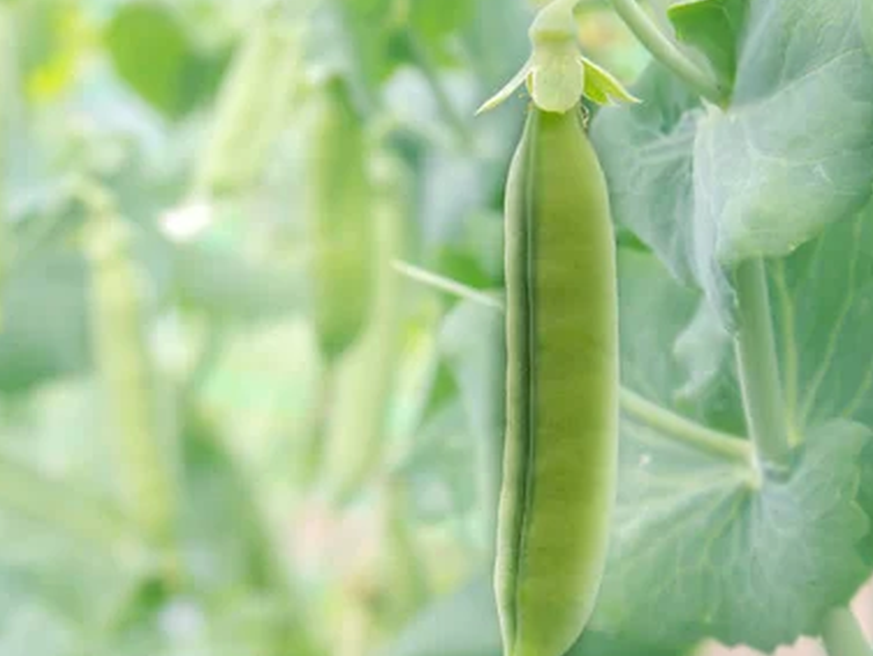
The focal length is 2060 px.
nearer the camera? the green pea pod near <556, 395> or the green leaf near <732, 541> The green pea pod, by the look of it.
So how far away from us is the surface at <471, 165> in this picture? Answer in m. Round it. About 0.50 meters.
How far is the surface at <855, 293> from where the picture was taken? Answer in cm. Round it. The surface at <855, 293> sits about 33 centimeters away.
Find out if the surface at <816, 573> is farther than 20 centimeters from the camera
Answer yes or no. yes
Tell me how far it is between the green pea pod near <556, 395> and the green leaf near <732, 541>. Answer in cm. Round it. Close to 9 centimeters.
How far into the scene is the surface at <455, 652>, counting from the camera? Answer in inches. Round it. That's 20 inches.
